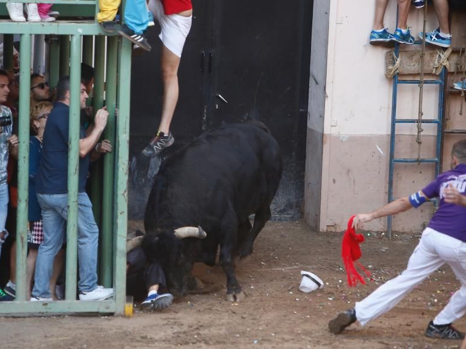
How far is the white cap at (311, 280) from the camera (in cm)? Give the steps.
Edge pixels: (299, 284), (323, 284)
Physical span ≈ 23.0 cm
Apparent span = 323 - 299 = 24 px
Focal length ≈ 1790 px
Distance = focal length · physical span / apparent span = 1790 · 23.0 / 24 = 1715.4 cm
